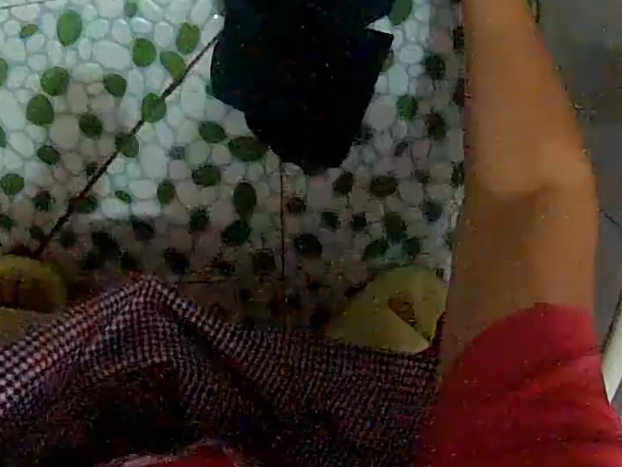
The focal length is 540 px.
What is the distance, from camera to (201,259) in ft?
1.821

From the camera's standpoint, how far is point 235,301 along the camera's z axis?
580 mm

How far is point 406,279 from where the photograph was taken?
60.0 centimetres

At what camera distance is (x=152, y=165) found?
50.1 cm

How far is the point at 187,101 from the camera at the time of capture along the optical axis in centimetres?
47.9

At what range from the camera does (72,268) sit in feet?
1.778

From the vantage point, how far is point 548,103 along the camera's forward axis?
317 mm

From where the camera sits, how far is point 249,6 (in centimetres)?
44.8
